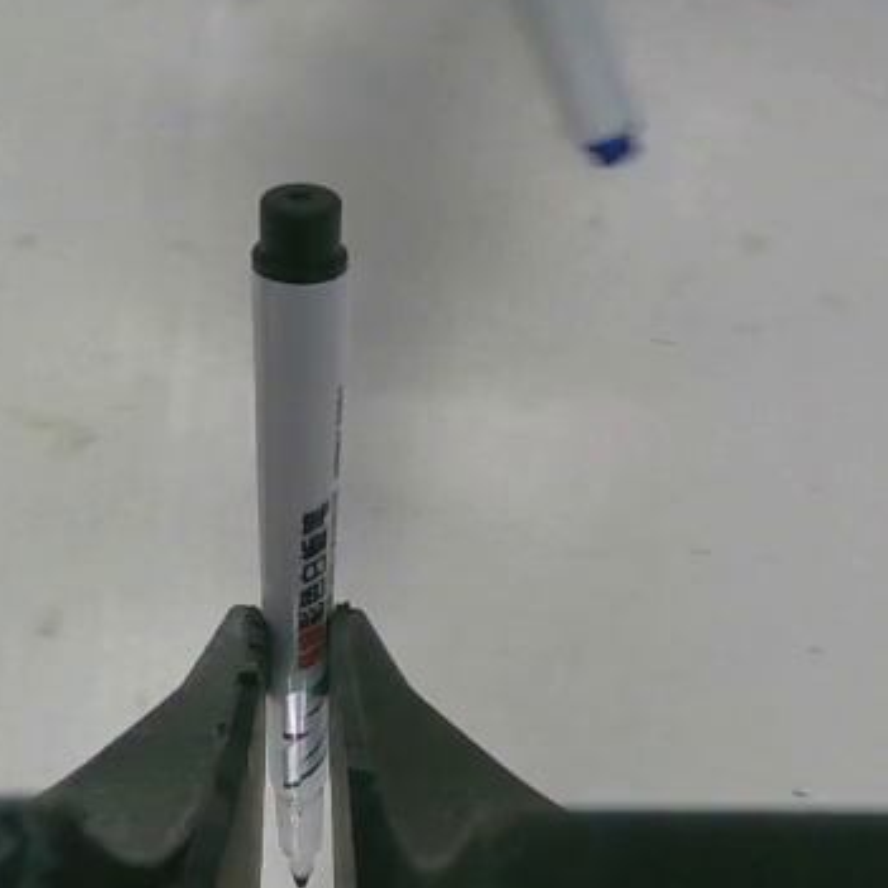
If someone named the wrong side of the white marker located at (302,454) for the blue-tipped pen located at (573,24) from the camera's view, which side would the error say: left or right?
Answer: left
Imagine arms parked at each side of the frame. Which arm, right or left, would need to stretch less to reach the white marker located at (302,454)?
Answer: left
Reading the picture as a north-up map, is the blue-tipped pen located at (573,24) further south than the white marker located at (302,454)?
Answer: no
